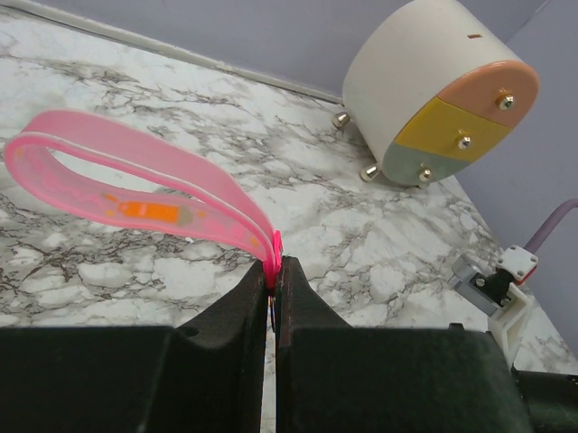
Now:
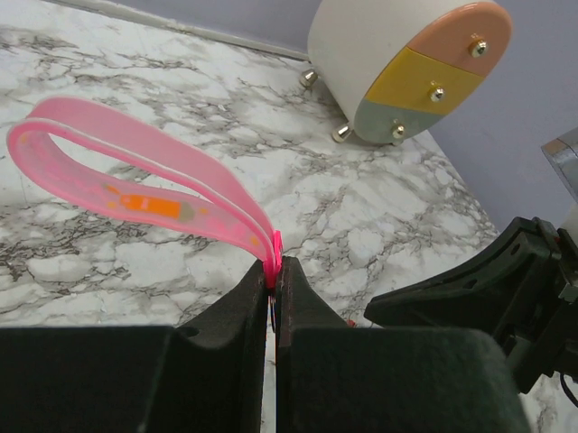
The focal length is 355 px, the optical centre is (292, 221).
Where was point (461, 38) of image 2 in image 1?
[489, 92]
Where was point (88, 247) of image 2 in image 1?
[131, 258]
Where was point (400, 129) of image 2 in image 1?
[427, 173]
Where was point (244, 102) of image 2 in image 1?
[280, 138]
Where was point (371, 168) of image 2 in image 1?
[396, 208]
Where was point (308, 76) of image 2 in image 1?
[341, 118]
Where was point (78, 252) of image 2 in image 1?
[121, 261]
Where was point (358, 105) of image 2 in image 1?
[387, 147]
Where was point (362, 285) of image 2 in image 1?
[381, 320]
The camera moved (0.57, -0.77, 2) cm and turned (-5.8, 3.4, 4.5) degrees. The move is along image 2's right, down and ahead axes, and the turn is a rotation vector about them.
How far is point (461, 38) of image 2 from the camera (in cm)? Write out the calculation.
Match in image 1: (489, 92)
Lens distortion: small
With the camera's turn undone = (489, 92) rotated by (5.8, -3.4, -4.5) degrees = (458, 40)
Parallax in x = 458 - 461 = -3 px, too small to triangulate
Estimated depth: about 43.5 cm
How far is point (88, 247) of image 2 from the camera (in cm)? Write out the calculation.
Match in image 1: (131, 258)
Lens distortion: small
With the camera's turn undone = (131, 258) rotated by (5.8, -3.4, -4.5) degrees = (108, 236)
Parallax in x = 108 - 88 = 20 px
Pixels from centre = 108 - 292 = -184 px
Depth = (focal length * move right - pixels from centre * move ahead) / parallax = (355 * 0.57 - (-184) * 2) / 20 = (202.35 - (-368)) / 20 = 570.35 / 20 = 28.5 cm
